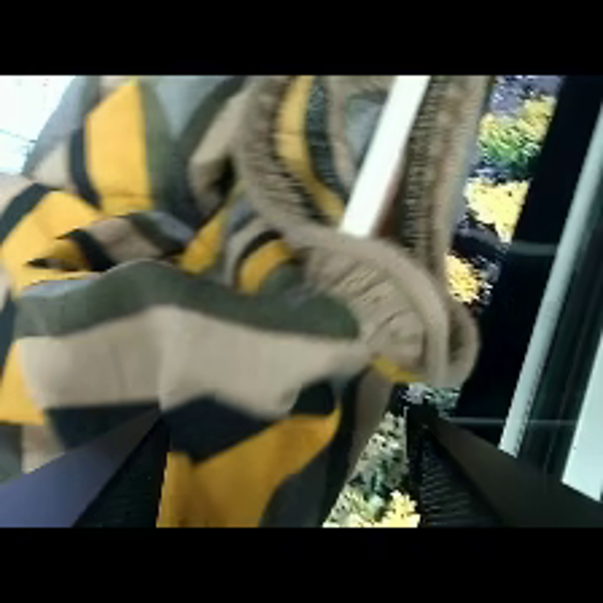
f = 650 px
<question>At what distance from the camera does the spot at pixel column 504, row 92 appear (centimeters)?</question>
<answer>43.0 centimetres</answer>
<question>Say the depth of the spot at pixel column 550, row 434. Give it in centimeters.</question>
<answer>40.2 centimetres</answer>
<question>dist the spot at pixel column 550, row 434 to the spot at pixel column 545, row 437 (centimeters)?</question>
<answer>0.4 centimetres</answer>
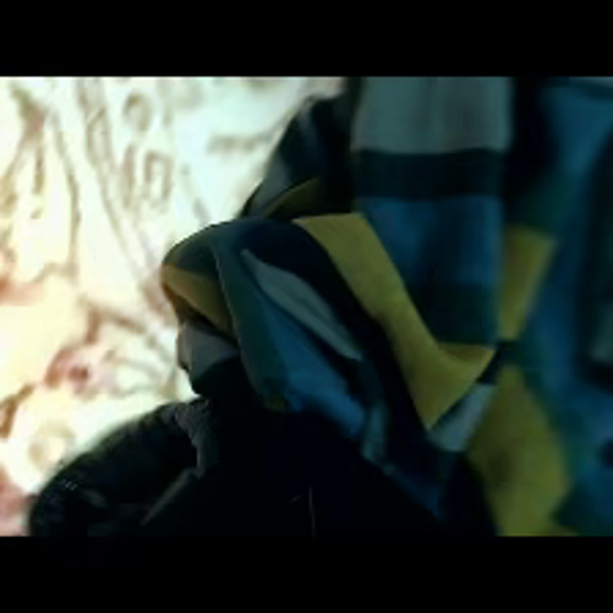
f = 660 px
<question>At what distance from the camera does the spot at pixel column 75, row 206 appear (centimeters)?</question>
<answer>21.7 centimetres</answer>
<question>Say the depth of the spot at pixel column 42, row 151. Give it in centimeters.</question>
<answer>20.6 centimetres</answer>
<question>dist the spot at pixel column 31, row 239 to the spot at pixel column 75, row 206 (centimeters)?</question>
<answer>1.9 centimetres</answer>
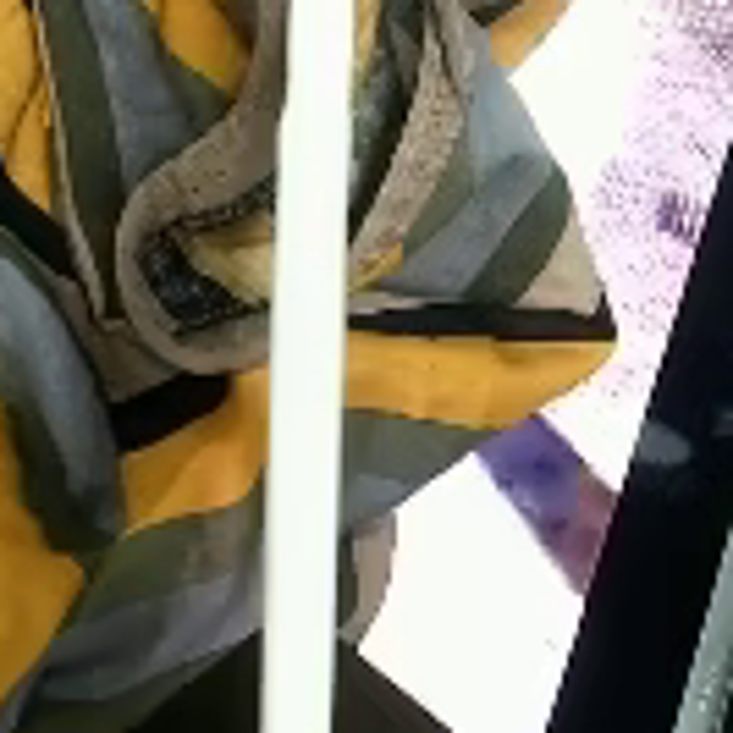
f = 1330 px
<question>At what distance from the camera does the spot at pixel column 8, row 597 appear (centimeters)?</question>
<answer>26.2 centimetres</answer>
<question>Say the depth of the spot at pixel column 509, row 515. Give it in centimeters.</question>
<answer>36.1 centimetres</answer>
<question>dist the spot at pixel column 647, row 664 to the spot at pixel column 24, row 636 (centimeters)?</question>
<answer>17.8 centimetres</answer>
